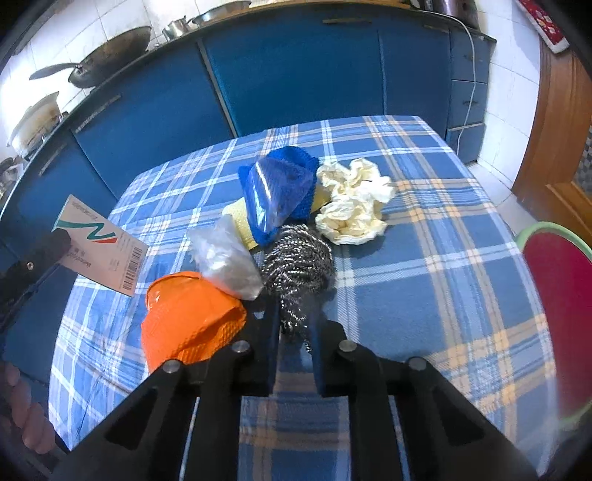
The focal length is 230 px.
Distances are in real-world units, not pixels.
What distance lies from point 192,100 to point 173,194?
0.964ft

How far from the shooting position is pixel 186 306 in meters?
0.12

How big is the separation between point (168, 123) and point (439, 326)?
0.60m

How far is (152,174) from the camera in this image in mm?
371

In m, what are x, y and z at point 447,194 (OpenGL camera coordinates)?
(0.146, 0.048, -0.176)

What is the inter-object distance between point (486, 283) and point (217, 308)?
0.18 m

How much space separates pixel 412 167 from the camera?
209 millimetres

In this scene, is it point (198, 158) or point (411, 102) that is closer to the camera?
point (198, 158)

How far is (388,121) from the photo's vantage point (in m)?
0.29

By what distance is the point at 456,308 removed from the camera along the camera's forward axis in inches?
4.58

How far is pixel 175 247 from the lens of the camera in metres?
0.22

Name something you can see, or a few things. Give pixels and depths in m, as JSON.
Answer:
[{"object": "steel scourer", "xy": [296, 263], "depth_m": 0.133}]

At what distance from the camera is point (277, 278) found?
0.429ft

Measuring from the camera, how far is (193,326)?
0.367 feet

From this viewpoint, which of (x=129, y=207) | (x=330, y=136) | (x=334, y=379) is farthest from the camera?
(x=129, y=207)

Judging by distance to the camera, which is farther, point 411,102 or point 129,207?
point 411,102

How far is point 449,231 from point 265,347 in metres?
0.16

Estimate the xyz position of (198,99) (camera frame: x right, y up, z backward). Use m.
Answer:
(-0.220, 0.337, -0.416)
